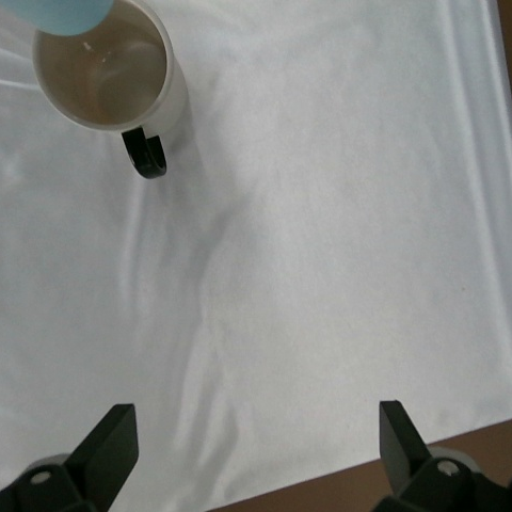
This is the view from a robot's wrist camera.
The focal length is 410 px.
[INFO] gripper tip distance to the cloth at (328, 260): 24.6 centimetres
[INFO] left or right from the jaws to the mug at (111, 77): left
[INFO] the mug at (111, 77) forward distance from tips along the approach axis: 22.1 centimetres
[INFO] Tool tip up/down in camera frame to the mug at (111, 77): up
